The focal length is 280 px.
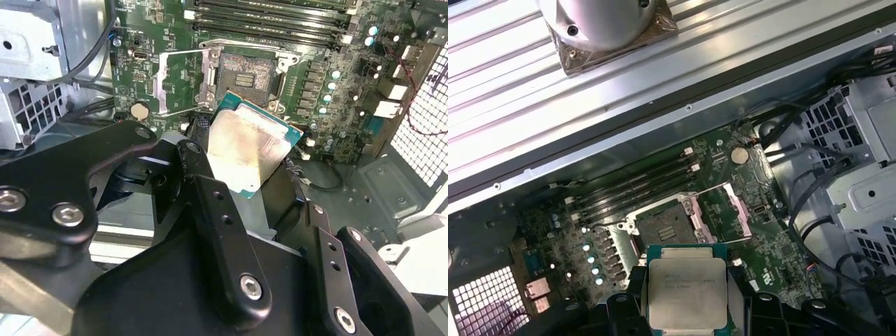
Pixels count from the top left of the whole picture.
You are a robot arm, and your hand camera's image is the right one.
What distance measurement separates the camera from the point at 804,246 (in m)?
0.314

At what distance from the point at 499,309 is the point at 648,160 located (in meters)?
0.208

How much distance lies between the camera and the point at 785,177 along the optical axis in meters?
0.341

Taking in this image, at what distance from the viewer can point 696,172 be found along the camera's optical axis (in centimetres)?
31.7

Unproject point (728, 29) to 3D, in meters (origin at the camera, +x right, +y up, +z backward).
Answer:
(0.077, 0.187, -0.365)

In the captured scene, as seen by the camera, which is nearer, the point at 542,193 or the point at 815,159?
the point at 542,193

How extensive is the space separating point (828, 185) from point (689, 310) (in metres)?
0.174

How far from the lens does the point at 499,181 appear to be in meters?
0.183

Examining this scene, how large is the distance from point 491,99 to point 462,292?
25.1 cm

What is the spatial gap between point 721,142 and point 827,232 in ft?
0.554

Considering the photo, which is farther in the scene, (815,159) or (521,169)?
(815,159)

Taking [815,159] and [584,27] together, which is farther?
[815,159]

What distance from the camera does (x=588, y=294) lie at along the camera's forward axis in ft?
1.053

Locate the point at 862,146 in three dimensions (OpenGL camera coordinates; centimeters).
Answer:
(18.0, 2.4, -25.8)

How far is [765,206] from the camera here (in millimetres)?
315

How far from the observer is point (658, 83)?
364 mm

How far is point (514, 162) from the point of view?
0.600 ft
